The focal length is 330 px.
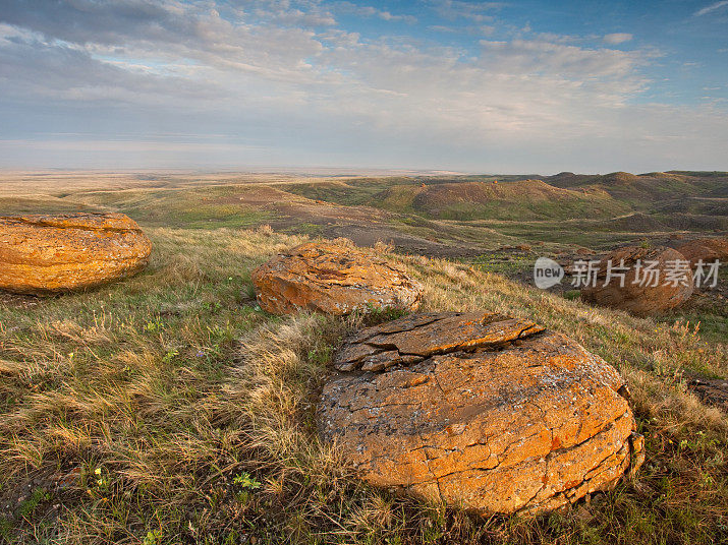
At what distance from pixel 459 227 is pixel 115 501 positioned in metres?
40.0

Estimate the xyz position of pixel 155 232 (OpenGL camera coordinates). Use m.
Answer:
(-9.63, 1.85, -14.86)

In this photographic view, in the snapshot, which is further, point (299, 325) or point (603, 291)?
point (603, 291)

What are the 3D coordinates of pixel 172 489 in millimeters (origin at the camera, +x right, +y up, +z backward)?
(-1447, -1639, -2438)

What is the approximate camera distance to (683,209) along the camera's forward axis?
5087cm

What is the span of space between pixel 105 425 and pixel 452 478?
3.03m

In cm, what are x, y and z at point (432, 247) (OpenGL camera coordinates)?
(474, 175, -2340)

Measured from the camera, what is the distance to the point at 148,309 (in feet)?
19.3

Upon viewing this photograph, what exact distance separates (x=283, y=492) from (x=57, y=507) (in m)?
1.68

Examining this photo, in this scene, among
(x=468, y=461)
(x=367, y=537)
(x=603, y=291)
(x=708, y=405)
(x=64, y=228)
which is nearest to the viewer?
(x=367, y=537)

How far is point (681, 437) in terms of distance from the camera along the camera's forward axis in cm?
322

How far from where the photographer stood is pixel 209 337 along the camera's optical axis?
171 inches

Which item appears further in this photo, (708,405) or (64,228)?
(64,228)

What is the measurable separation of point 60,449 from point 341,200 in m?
67.3

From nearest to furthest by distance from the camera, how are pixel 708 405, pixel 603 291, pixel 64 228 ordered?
pixel 708 405, pixel 64 228, pixel 603 291

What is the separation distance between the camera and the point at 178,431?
9.53 feet

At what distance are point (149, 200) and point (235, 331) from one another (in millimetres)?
59721

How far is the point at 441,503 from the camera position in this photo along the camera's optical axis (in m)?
2.38

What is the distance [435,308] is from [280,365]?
3.54 m

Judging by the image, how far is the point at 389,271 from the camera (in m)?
6.41

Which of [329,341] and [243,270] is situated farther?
[243,270]

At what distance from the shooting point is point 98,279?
7.45 meters

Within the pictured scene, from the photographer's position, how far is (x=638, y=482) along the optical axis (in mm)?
2827
